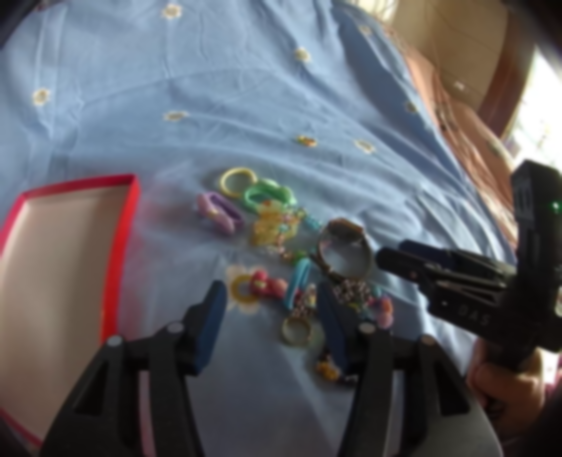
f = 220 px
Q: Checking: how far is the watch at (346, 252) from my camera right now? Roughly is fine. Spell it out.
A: Two hundred two millimetres
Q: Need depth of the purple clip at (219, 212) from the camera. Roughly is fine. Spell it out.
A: One hundred eighty-five millimetres
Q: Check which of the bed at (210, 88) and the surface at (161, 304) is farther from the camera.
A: The bed at (210, 88)
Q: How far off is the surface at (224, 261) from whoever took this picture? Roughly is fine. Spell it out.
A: One hundred eighty millimetres
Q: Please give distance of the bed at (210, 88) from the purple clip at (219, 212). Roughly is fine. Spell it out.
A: Three hundred eleven millimetres
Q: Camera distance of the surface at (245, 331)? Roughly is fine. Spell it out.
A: One hundred forty-six millimetres
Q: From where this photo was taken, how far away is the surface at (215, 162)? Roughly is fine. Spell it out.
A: Two hundred thirty-five millimetres
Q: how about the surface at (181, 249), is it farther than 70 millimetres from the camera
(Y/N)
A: Y
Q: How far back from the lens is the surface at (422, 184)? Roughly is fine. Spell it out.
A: Two hundred eighty-seven millimetres
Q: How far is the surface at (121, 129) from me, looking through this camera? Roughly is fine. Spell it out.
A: Two hundred sixty-four millimetres
